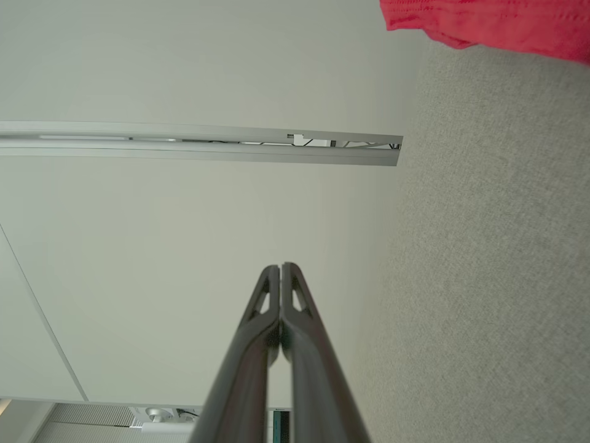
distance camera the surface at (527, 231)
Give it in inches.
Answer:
approx. 7 in
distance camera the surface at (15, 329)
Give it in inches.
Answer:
approx. 36 in
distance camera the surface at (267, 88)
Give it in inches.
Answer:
approx. 26 in
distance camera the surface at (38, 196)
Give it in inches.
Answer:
approx. 29 in
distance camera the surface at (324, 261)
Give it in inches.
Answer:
approx. 33 in
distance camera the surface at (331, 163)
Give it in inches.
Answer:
approx. 29 in
